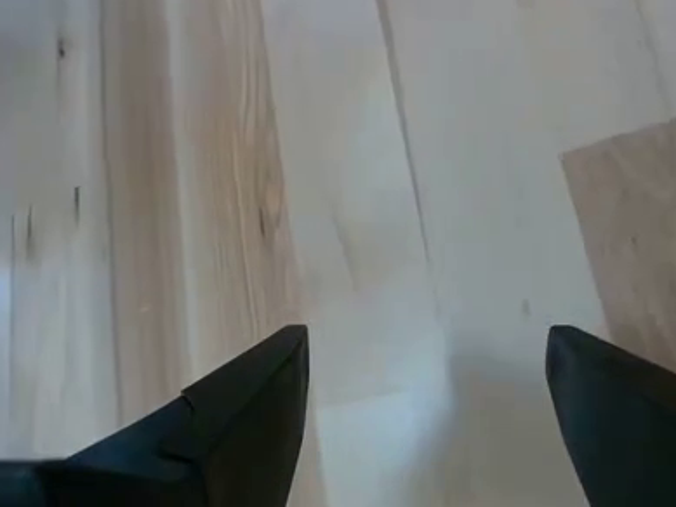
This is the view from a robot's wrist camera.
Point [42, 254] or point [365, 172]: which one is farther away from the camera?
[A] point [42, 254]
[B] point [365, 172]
A
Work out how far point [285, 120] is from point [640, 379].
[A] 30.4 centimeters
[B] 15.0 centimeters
B
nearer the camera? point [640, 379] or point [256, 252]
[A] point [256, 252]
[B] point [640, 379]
B
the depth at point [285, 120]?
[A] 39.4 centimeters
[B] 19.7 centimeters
B
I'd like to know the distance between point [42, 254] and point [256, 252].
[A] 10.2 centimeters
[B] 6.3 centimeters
A
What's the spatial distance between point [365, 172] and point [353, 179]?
0.5 centimeters.
